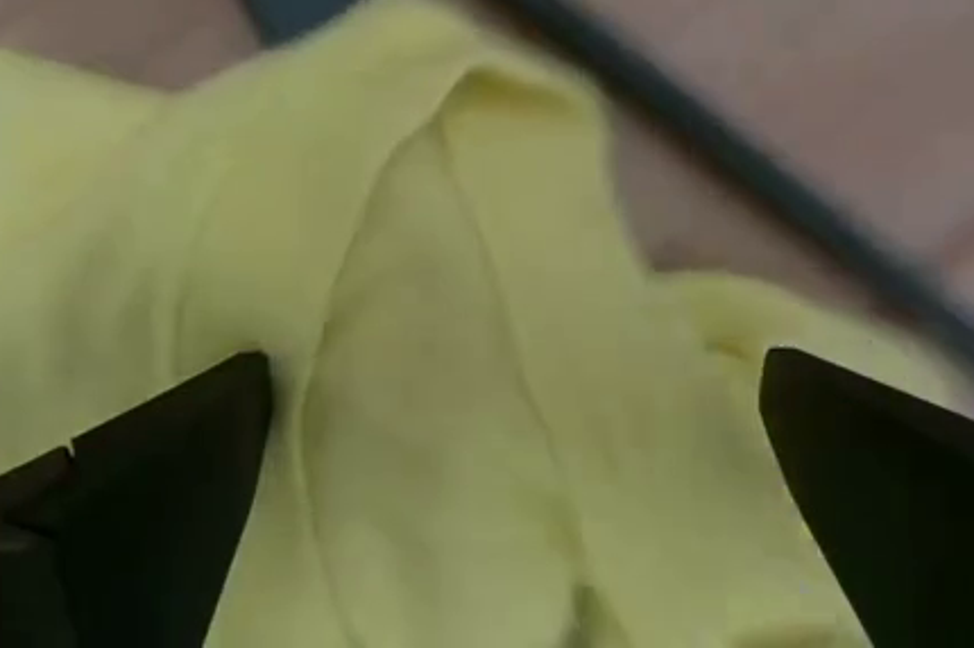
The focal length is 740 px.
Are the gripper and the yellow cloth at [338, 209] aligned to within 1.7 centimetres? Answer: No.
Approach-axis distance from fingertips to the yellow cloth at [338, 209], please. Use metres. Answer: 0.018 metres.
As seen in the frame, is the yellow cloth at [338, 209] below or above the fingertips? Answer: Above.
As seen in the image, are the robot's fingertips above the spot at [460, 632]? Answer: Yes.
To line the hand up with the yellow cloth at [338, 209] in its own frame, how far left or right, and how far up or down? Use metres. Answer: Left: 0.027 metres, up: 0.020 metres.
